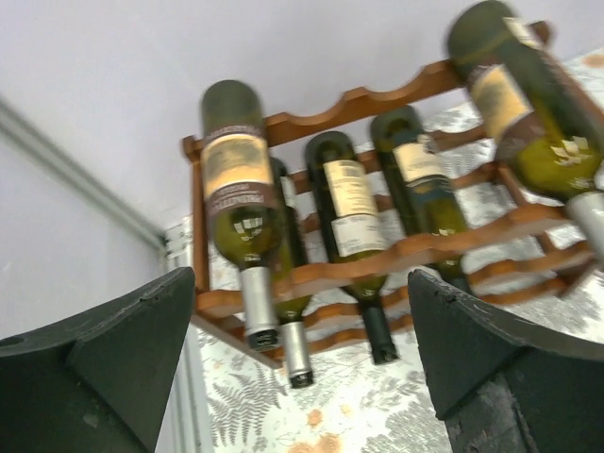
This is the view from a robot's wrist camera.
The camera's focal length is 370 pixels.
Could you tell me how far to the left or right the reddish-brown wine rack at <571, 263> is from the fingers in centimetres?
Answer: right: 29.8
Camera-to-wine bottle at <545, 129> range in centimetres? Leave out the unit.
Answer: 30.0
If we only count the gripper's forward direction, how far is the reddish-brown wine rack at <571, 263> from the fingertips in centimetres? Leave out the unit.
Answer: 15.3
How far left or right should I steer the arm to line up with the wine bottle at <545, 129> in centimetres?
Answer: right: 20.1
